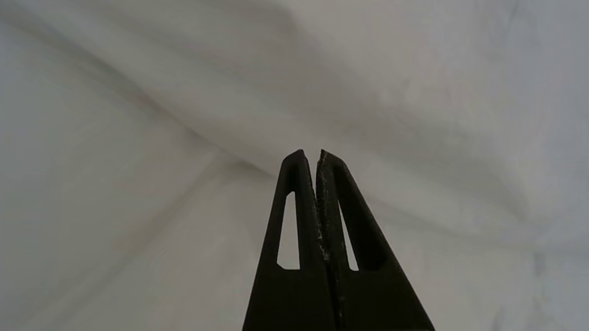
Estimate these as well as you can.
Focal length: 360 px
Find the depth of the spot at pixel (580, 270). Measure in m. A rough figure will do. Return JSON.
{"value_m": 0.35}
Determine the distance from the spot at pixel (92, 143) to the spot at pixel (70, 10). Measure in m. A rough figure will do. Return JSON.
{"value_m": 0.06}
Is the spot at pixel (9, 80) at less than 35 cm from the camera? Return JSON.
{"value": true}
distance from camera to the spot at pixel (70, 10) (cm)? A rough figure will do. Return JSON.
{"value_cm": 16}
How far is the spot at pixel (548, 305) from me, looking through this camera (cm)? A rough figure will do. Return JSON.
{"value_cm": 32}
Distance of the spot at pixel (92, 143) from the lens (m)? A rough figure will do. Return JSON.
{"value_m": 0.18}
